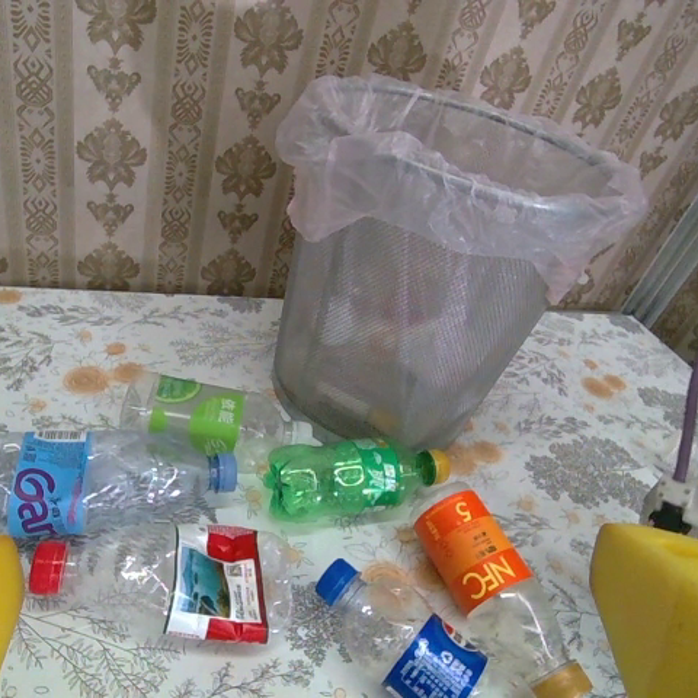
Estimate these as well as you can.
Sorting the glossy green bottle seen at column 346, row 479 and the orange-labelled bottle seen at column 492, row 582 by pixel x in ascending order, which comes first, the orange-labelled bottle seen at column 492, row 582 or the glossy green bottle seen at column 346, row 479?
Answer: The glossy green bottle
If a wipe transition reveals the image starting from the right edge, is the gripper revealed after or before the orange-labelled bottle seen at column 492, row 582?
Answer: After
Suppose the picture were reflected as in a mirror. Where would the glossy green bottle seen at column 346, row 479 sit relative to the gripper, right or left?
Answer: Left
If I poke the pale green label seen at column 207, row 413 on its right side, will it slide toward the centre of the photo?
Answer: No
Would the left-right distance between the blue cap seen at column 339, row 575 and the pale green label seen at column 207, row 413 start shrinking if the blue cap seen at column 339, row 575 rolled toward the left of the picture?
Answer: Yes
